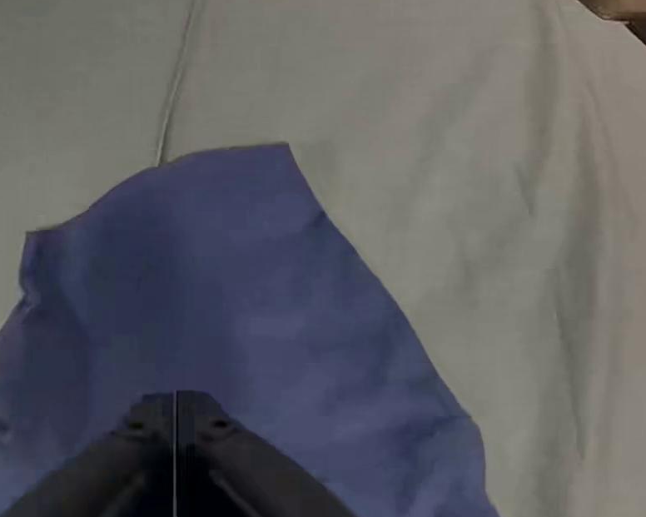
Checking the spot at <350, 268> against the spot at <131, 96>, the one with less depth is the spot at <350, 268>.
Along the camera's viewing axis, the spot at <69, 232> is 24.5 centimeters out.
In this photo, of the spot at <300, 462> and the spot at <517, 194>, the more distant one is the spot at <517, 194>.
For the spot at <457, 453> versus the spot at <368, 296>, the deeper object is the spot at <368, 296>.
In the real scene, the spot at <300, 462> and the spot at <69, 232> are separated by 18.0 centimeters, point to point.
